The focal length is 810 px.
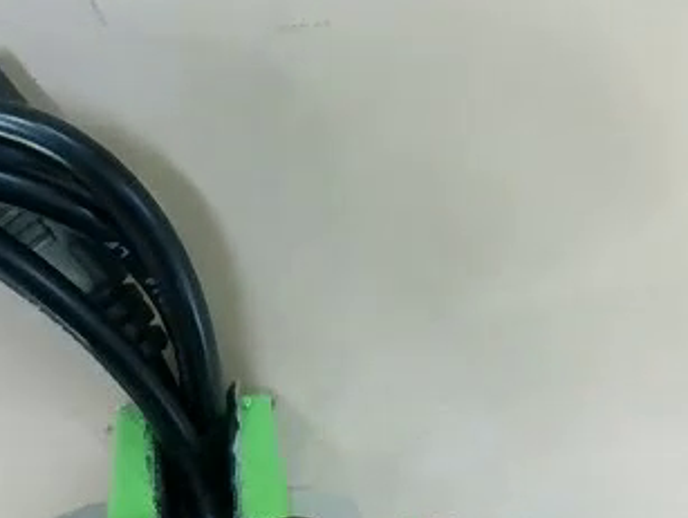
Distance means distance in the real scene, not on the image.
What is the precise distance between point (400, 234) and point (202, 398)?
0.155 ft

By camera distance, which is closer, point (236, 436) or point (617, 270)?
point (236, 436)

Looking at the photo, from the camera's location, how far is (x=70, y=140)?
0.12 meters

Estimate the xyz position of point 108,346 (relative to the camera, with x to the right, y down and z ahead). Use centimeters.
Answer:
(-3.8, 1.4, 12.7)

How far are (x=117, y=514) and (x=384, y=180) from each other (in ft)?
0.25

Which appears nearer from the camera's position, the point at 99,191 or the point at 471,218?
the point at 99,191

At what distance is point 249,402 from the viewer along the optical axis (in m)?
0.14

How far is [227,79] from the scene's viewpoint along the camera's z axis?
0.450 feet

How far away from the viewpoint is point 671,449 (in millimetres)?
185

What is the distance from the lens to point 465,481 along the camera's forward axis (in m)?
0.18

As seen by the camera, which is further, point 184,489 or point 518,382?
point 518,382

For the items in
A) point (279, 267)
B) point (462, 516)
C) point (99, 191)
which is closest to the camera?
point (99, 191)

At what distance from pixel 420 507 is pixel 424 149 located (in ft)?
0.26

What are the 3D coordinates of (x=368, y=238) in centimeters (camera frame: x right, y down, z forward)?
(0.5, -0.4, 15.2)

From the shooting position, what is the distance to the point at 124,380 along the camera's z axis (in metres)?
0.13

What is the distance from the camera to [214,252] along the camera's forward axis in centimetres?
14.7

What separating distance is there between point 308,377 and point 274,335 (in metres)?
0.01

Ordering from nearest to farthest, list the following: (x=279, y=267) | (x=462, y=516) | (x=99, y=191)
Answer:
(x=99, y=191) → (x=279, y=267) → (x=462, y=516)

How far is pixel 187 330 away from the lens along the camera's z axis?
0.447ft

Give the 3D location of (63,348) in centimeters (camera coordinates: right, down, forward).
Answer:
(-5.3, 1.7, 14.8)

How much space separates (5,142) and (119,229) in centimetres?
2.4

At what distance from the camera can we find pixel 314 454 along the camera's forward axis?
0.545 ft

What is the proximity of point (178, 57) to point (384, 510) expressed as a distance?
0.10 metres
